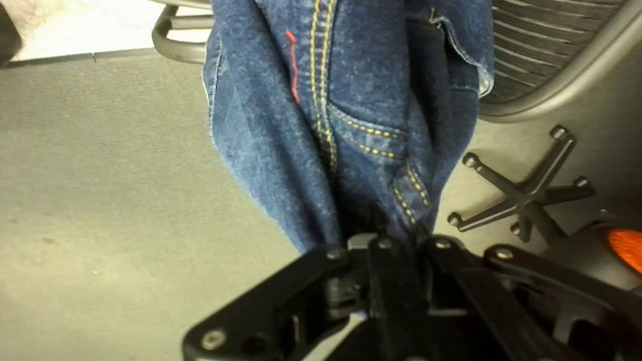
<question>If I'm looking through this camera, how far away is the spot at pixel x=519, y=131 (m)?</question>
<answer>1.43 metres</answer>
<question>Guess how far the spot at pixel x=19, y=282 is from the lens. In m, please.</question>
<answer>1.80 metres</answer>
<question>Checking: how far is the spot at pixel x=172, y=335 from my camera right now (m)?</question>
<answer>2.17 metres</answer>
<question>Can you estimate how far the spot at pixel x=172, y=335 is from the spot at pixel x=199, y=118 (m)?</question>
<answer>1.48 metres</answer>
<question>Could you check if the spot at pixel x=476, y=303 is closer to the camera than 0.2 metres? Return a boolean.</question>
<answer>true</answer>
